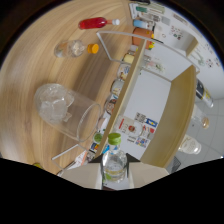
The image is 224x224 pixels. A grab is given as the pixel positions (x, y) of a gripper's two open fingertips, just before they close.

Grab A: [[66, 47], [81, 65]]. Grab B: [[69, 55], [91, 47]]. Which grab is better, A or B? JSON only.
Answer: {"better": "B", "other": "slips"}

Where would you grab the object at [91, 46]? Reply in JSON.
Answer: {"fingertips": [[80, 58], [83, 38]]}

